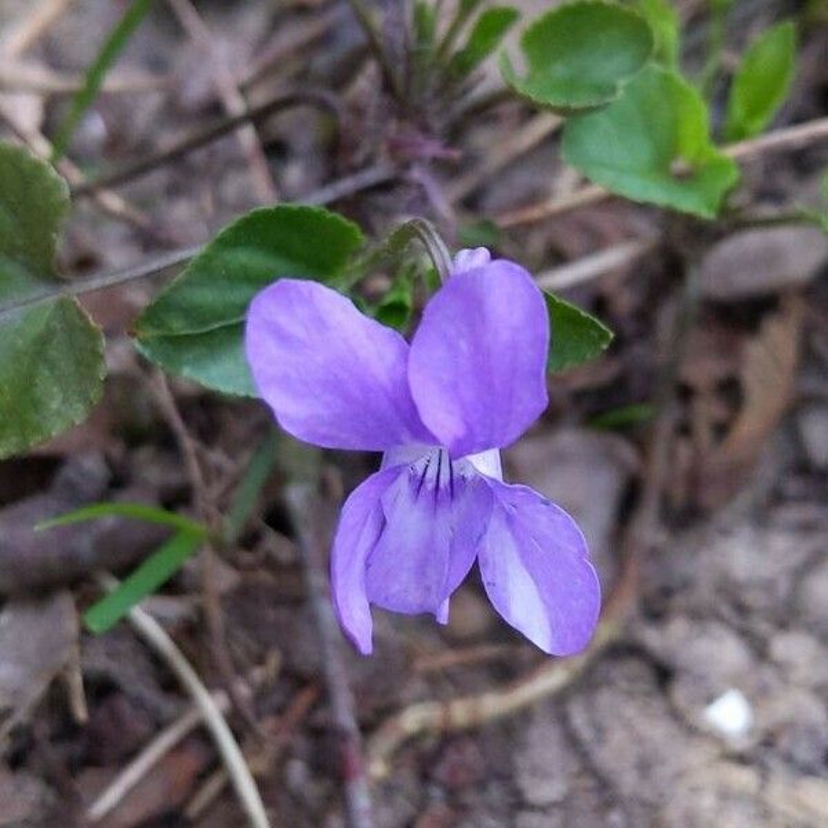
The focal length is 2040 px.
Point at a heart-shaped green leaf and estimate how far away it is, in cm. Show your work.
Pixel: (231, 287)
Opposite edges: (156, 362), (327, 210)
Apparent size = √((327 - 156)² + (362 - 210)²) = 229 px
Physical size ≈ 1.2 cm
Depth = focal length · physical size / apparent size = 2040 · 1.2 / 229 = 10.7 cm
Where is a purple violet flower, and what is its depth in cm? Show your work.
Pixel: (431, 447)
Opposite edges: (312, 282), (547, 652)
Apparent size = √((547 - 312)² + (652 - 282)²) = 438 px
Physical size ≈ 2.1 cm
Depth = focal length · physical size / apparent size = 2040 · 2.1 / 438 = 9.8 cm
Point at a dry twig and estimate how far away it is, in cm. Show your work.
Pixel: (613, 607)
Opposite edges: (385, 773), (696, 276)
Apparent size = √((696 - 385)² + (773 - 276)²) = 586 px
Physical size ≈ 3.8 cm
Depth = focal length · physical size / apparent size = 2040 · 3.8 / 586 = 13.2 cm
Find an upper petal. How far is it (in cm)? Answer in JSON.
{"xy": [480, 359], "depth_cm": 9.4}
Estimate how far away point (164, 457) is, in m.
0.135
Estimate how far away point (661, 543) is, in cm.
14.1
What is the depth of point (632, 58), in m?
0.121
